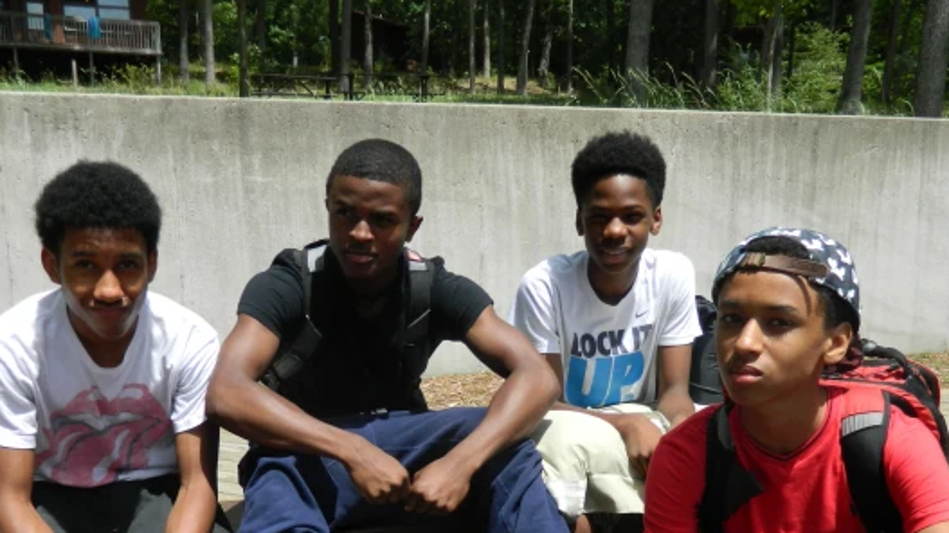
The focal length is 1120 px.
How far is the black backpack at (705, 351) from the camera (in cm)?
385.7
